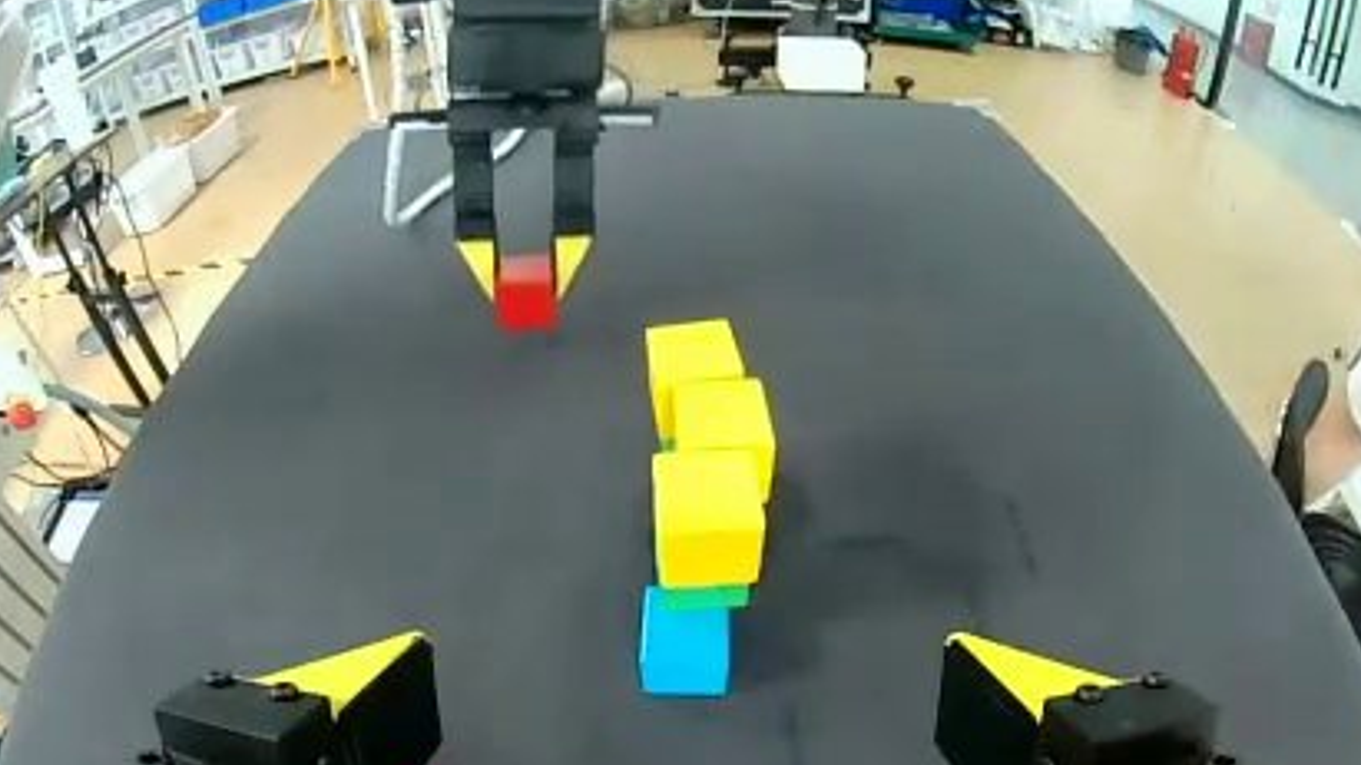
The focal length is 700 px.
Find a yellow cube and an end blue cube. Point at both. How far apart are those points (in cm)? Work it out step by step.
Yellow cube: pixel (710, 514), depth ≈ 19.3 cm
End blue cube: pixel (680, 640), depth ≈ 22.9 cm
Offset in the image plane ≈ 5.1 cm
Depth offset = 22.9 − 19.3 = 3.6 cm
Straight-line distance = √(offset in the image plane² + depth offset²) = √(5.1² + 3.6²) = 6.2 cm
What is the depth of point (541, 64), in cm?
25.5
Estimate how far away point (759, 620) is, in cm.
26.6
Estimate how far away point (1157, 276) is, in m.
1.834
